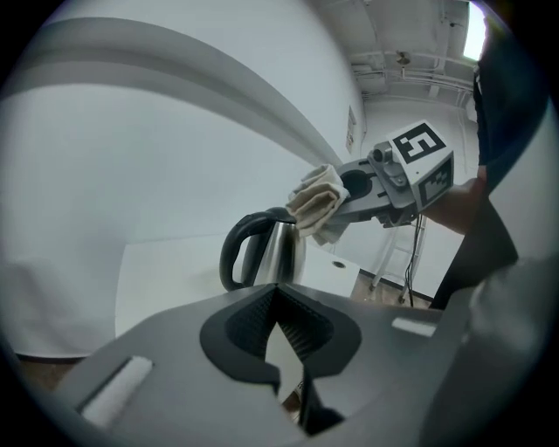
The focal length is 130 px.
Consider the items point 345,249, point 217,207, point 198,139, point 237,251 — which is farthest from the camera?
point 345,249

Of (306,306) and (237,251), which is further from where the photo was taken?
(237,251)

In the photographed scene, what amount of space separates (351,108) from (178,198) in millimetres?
1879

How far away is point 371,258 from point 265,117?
2.22m

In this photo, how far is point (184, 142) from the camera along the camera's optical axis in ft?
1.27

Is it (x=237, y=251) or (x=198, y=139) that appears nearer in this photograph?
(x=237, y=251)

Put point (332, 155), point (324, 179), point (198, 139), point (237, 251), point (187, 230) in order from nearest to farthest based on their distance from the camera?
point (324, 179) < point (237, 251) < point (198, 139) < point (187, 230) < point (332, 155)

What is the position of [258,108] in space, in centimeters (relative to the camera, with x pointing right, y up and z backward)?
(-10.3, 58.8, -55.4)

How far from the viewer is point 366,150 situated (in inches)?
67.49

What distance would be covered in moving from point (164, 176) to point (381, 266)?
2439mm

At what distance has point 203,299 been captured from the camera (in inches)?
9.81

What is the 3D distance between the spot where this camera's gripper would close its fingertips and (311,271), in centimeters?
39.3

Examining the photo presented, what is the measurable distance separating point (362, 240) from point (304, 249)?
2011mm

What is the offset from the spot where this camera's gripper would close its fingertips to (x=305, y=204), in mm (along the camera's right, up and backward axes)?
(25, 75, -53)

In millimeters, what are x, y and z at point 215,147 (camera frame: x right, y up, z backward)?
(-267, 316, -479)

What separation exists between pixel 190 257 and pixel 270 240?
12.45 inches

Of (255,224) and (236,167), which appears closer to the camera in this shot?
(255,224)

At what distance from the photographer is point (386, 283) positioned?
165.0 centimetres

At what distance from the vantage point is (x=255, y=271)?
256 millimetres

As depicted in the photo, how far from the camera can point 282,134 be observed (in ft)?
2.39

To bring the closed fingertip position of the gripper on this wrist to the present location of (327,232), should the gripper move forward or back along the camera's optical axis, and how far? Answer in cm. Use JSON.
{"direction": "forward", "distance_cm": 7.6}

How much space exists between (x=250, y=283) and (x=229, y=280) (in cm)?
5.4

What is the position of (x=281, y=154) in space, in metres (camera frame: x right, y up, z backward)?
(0.018, 0.428, -0.774)

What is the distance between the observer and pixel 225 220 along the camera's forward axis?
2.050 feet

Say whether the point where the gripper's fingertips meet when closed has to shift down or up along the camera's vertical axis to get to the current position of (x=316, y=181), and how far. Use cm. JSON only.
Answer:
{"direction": "up", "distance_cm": 10.5}

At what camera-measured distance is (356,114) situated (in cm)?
129.4

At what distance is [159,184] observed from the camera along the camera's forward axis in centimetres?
36.7
